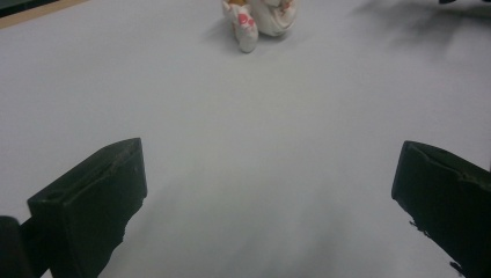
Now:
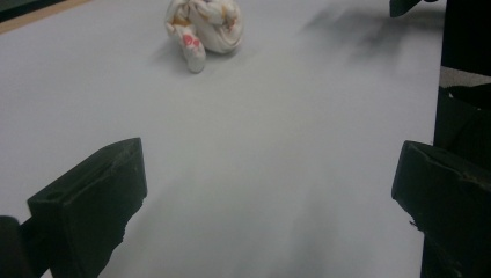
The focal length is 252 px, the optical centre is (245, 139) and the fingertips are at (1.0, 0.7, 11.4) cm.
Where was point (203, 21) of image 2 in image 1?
[259, 1]
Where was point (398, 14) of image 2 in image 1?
[448, 1]
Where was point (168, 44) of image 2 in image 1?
[222, 23]
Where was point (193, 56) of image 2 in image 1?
[247, 35]
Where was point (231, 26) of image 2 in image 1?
[285, 8]
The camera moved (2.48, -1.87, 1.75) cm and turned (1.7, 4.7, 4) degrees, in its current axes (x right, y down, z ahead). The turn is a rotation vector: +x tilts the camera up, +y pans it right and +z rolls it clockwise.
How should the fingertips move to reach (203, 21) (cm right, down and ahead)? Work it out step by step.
Match in image 1: (259, 1)
Lens distortion: small
Corrected for the turn = (259, 1) rotated by (-1.7, -4.7, -4) degrees = (229, 11)
Shift in x = 229 - 203 = 26 px
Pixels from centre = 229 - 245 = -16 px
Depth = (focal length · move right - pixels from centre · move ahead) / shift = (252 · 2.48 - (-16) · 1.75) / 26 = (624.96 - (-28)) / 26 = 652.96 / 26 = 25.1 cm
Right of the camera = (x - centre x) · depth / focal length = (203 - 245) · 25.1 / 252 = -4.2 cm
Down from the camera = (y - centre y) · depth / focal length = (21 - 139) · 25.1 / 252 = -11.8 cm
From the fingertips = (right, down, depth) - fingertips = (-4.2, -11.8, 25.1) - (1.0, 0.7, 11.4) = (-5.2, -12.5, 13.7) cm
Would the fingertips close on that exact spot? no
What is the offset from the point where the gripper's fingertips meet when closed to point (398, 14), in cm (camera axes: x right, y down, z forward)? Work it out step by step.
Match in image 1: (448, 1)
Lens distortion: small
Corrected for the turn = (448, 1) rotated by (-1.7, -4.7, -4) degrees = (404, 6)
Shift in y = 6 - 14 = -8 px, too small to triangulate
Estimated depth ≈ 25.7 cm
Right of the camera ≈ 15.8 cm
Down from the camera ≈ -12.9 cm
From the fingertips = (right, down, depth) - fingertips = (15.8, -12.9, 25.7) - (1.0, 0.7, 11.4) = (14.8, -13.6, 14.3) cm
Would the fingertips close on that exact spot? no
